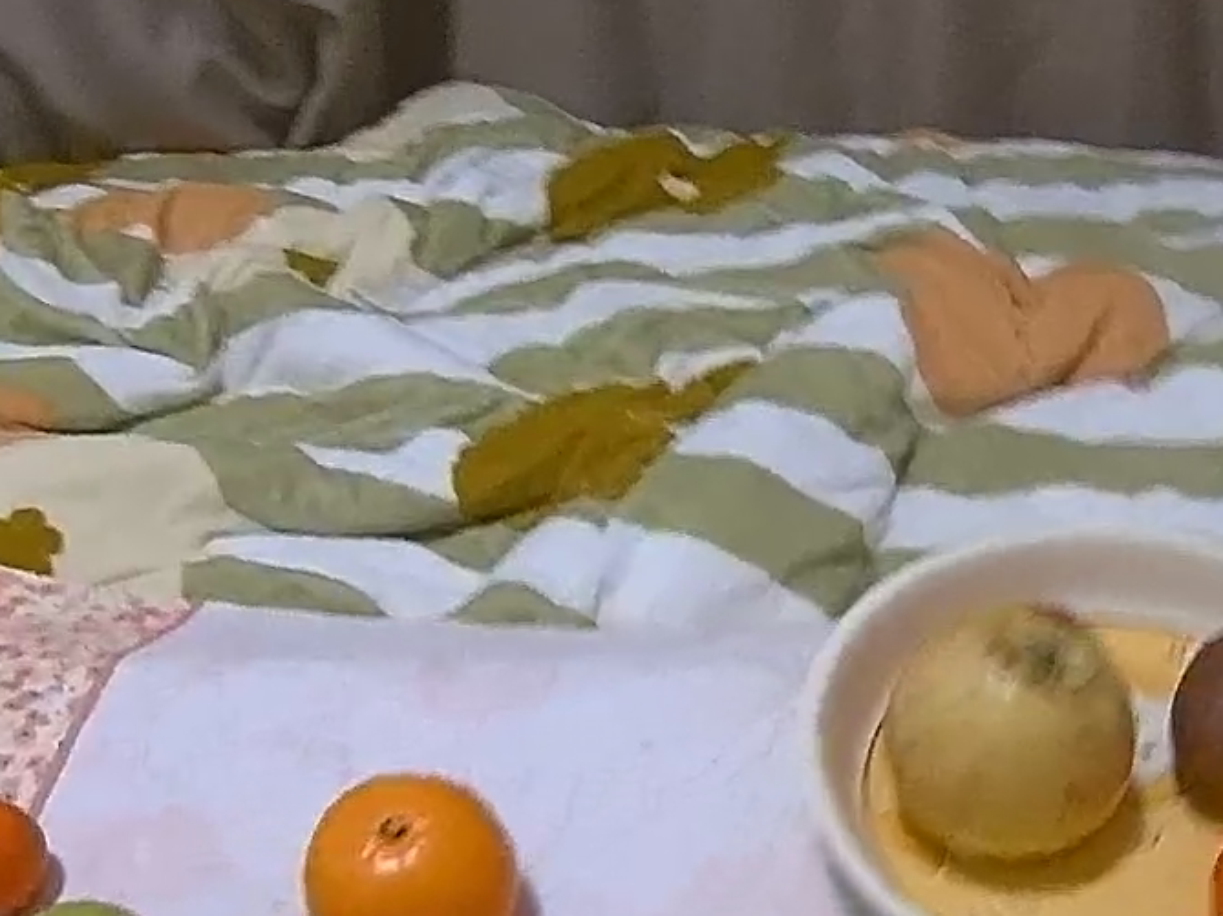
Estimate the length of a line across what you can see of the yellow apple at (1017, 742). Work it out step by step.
True size ≈ 7.2 cm
Edge pixels: (876, 742), (1137, 742)
Size in pixels = 1137 - 876 = 261 px
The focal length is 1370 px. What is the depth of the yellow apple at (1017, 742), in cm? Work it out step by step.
Depth = focal length · true size / size in pixels = 1370 · 7.2 / 261 = 37.8 cm
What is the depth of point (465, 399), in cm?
93.3
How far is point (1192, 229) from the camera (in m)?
1.108
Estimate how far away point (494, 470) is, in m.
0.862
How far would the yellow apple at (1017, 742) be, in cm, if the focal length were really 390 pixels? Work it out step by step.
Depth = focal length · true size / size in pixels = 390 · 7.2 / 261 = 10.8 cm
